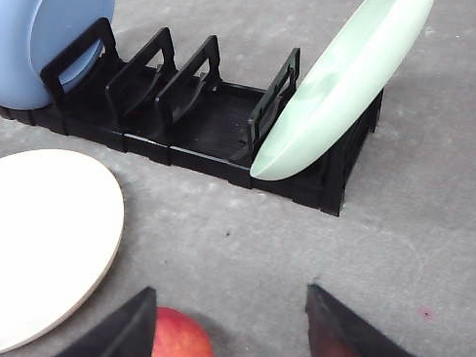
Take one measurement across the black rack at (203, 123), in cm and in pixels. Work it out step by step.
Physical span ≈ 12.3 cm
Edges: (170, 164), (208, 38)
Apparent span = sqrt((208 - 170)^2 + (164 - 38)^2) = 132 px
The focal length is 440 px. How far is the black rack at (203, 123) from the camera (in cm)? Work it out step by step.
Depth = focal length * physical span / apparent span = 440 * 12.3 / 132 = 41.0 cm
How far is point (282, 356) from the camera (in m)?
0.299
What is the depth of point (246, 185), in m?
0.392
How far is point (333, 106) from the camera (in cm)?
25.0
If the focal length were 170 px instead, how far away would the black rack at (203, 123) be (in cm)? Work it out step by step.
Depth = focal length * physical span / apparent span = 170 * 12.3 / 132 = 15.8 cm
